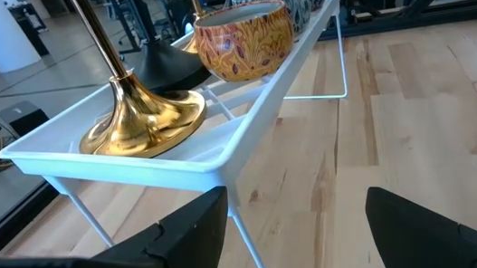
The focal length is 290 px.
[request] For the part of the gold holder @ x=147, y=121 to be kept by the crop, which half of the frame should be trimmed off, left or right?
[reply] Right
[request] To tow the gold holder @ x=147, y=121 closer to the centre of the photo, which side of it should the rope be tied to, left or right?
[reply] Right
